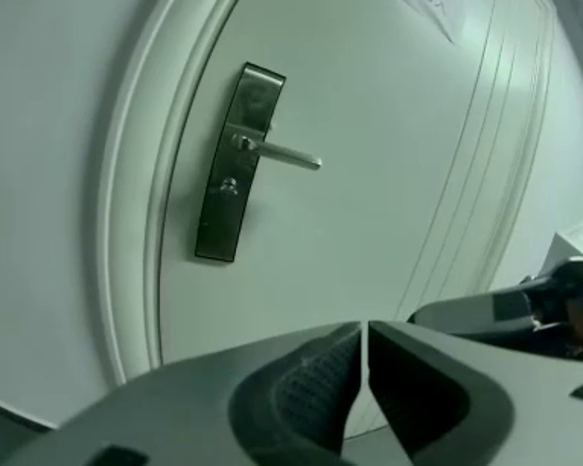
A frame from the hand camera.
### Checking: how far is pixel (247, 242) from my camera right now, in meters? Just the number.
0.426

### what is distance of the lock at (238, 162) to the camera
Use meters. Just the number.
0.366

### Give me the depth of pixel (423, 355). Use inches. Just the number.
2.6

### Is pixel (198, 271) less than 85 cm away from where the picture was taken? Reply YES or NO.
YES

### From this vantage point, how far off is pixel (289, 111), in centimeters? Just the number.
36.1

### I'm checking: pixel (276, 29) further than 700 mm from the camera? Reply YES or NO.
NO

